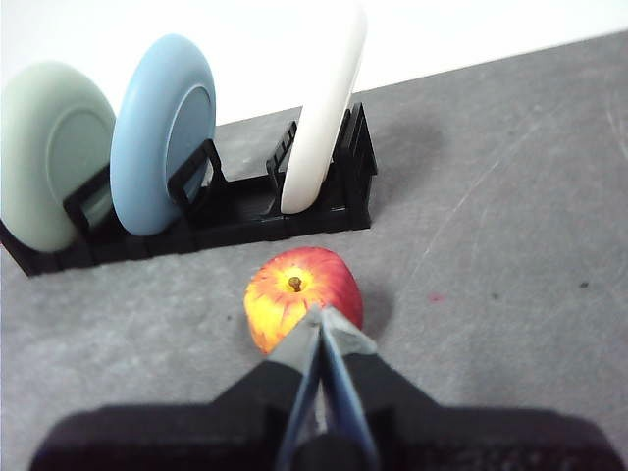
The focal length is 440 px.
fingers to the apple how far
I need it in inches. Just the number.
4.6

